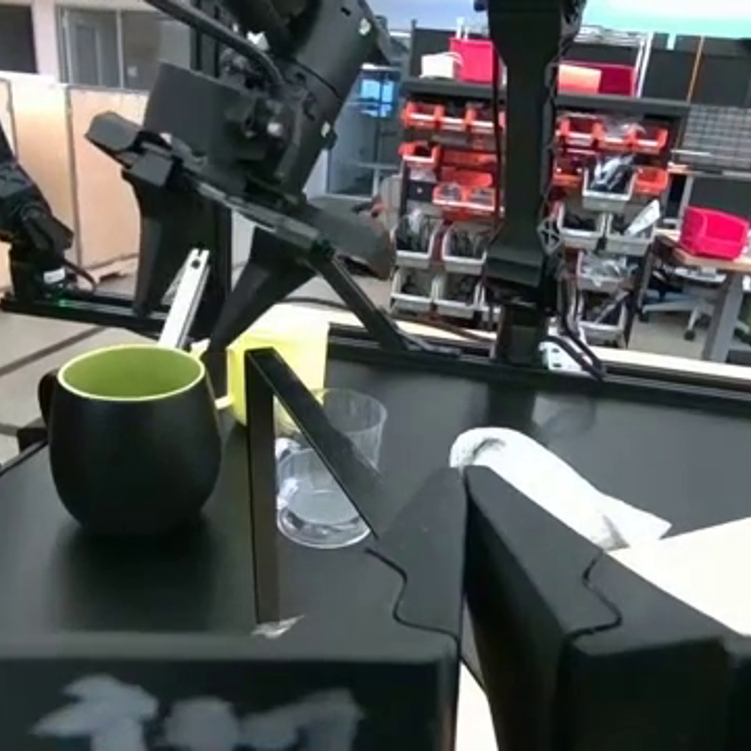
**Question:** In a left-to-right mirrored copy of this picture, which half holds the cup: right or left?
(A) right
(B) left
**Answer:** A

**Question:** A vertical line starts at the photo's centre and slides sideways. To cross the cup before reaching a side edge, which way should it slide, left or right?
(A) right
(B) left
**Answer:** B

**Question:** In normalised coordinates running from -1 at the right edge to +1 at the left edge, is the white cloth near (601,518)'s horizontal coordinate positive or negative?
(A) negative
(B) positive
**Answer:** A

